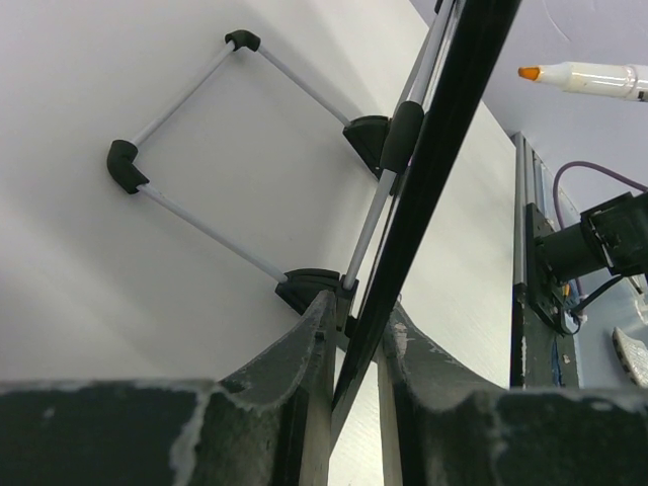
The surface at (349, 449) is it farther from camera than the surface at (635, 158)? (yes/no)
no
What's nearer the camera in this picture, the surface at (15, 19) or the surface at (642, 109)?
the surface at (15, 19)
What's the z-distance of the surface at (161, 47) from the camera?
26.4 cm
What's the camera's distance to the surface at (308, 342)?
9.7 cm
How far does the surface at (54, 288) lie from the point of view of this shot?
17.5 cm
